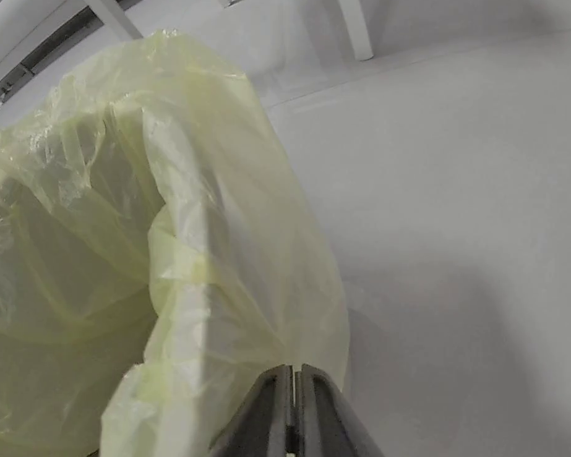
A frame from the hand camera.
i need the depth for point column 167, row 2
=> 93.6cm
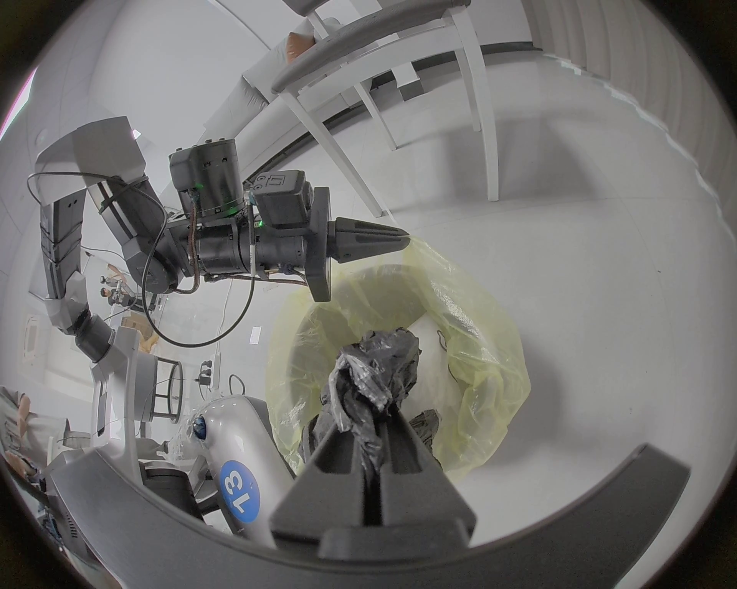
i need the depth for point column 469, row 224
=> 43.1cm
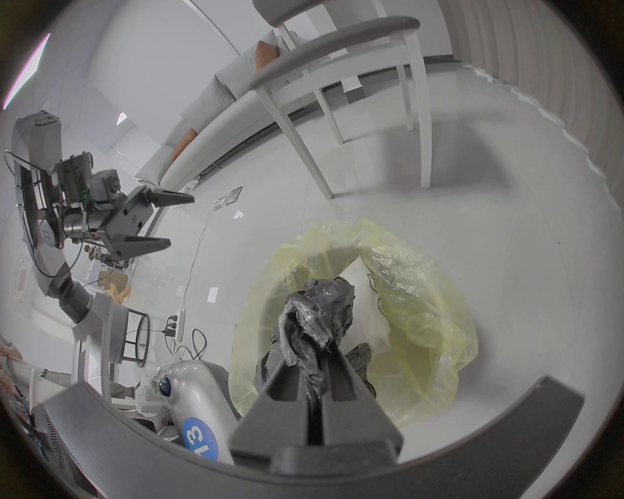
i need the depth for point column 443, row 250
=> 34.5cm
